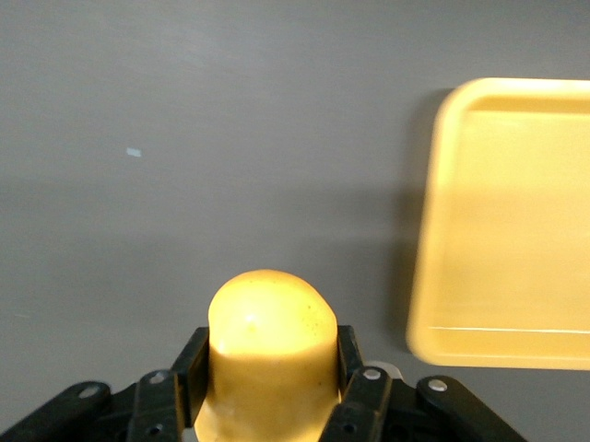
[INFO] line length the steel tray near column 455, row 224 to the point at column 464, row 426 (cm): not in view
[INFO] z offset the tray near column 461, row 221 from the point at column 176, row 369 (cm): 20.8
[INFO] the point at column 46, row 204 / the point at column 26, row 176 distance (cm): 3.0
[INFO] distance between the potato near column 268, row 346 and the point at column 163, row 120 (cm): 25.2
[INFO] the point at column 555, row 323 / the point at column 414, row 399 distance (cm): 33.7
